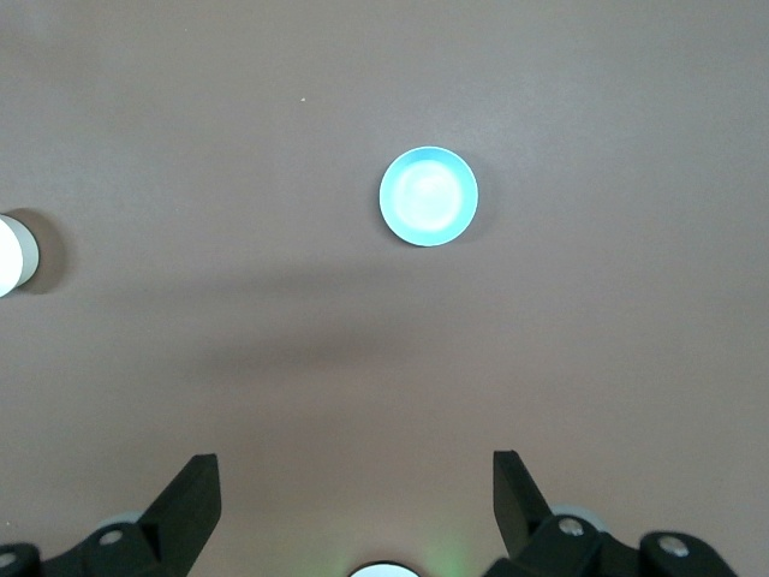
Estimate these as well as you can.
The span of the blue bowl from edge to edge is 4.9 in.
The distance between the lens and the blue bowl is 23.9 in.
